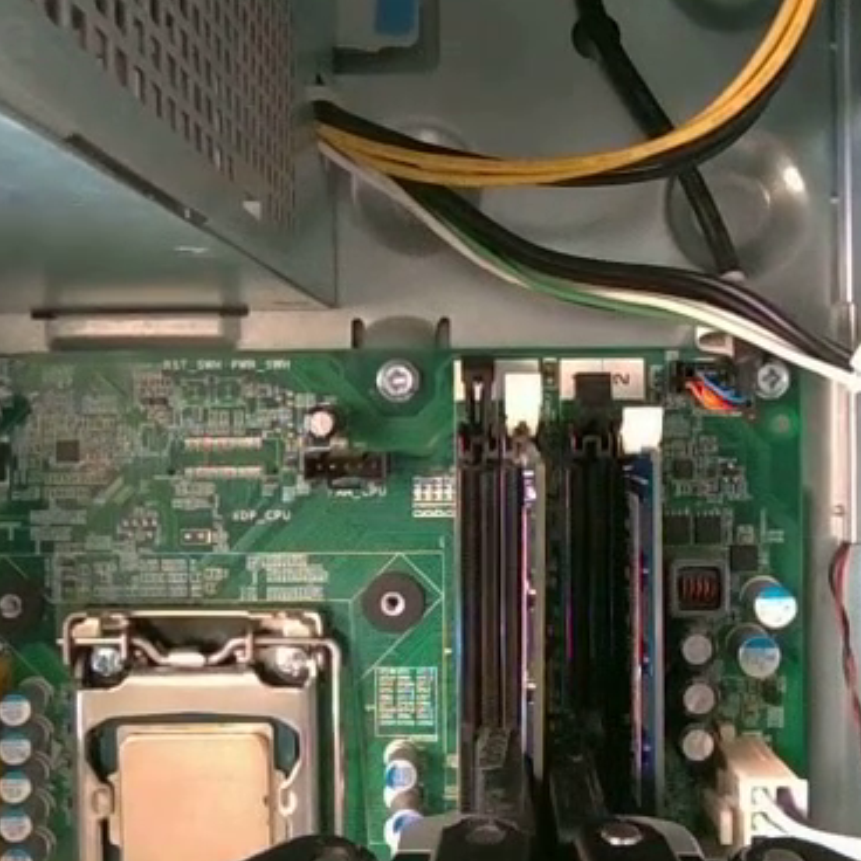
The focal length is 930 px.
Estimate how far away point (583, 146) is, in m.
0.191
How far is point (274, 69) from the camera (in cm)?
13.4
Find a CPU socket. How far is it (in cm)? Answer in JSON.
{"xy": [200, 782], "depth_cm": 17.6}
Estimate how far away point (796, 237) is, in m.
0.191
